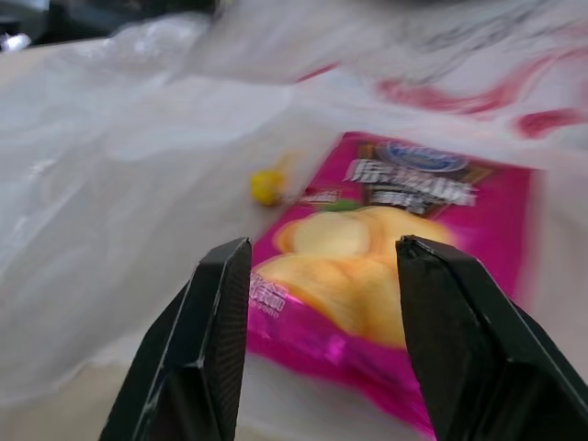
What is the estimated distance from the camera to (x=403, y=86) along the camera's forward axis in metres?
0.389

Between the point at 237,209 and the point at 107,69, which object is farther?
the point at 107,69

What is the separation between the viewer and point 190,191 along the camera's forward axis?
0.237 meters

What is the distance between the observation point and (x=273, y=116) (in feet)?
1.007

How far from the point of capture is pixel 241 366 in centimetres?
8.1

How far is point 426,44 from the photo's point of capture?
16.88 inches

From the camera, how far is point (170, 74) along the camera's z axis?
0.400 metres

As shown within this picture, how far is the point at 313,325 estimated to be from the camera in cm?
11.7

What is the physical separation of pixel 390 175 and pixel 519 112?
24.3 centimetres

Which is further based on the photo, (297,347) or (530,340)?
(297,347)

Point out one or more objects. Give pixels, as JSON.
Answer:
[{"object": "chip packet", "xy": [394, 266]}]

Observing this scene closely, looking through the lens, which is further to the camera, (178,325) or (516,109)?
(516,109)

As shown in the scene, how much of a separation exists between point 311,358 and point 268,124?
0.719 ft

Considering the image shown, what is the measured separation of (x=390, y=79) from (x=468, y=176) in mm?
250

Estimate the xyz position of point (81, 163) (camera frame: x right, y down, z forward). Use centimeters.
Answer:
(-15.2, -4.1, 26.2)

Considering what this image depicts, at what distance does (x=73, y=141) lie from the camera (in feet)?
0.949

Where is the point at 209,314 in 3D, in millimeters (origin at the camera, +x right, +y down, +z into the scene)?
(-14, 17, 63)

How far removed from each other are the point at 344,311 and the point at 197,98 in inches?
11.67
